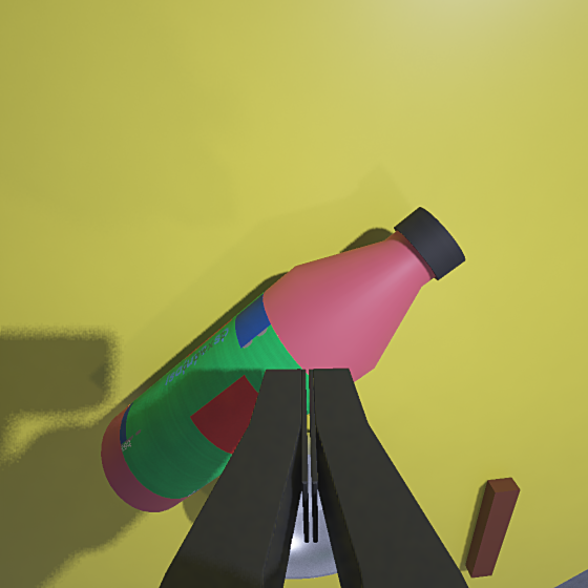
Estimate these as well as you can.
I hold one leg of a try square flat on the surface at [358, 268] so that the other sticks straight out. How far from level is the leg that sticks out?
About 29°.
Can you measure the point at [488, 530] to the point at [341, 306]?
About 28.0 cm.
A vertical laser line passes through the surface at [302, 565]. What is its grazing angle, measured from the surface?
About 8°.
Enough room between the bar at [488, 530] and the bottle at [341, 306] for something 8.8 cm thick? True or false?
True.
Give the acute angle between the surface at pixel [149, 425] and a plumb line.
About 38°.
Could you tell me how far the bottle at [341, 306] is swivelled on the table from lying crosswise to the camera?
About 41°.
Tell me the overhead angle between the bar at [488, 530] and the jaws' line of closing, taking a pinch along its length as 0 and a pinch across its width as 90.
About 87°.
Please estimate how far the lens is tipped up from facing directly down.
About 26°.
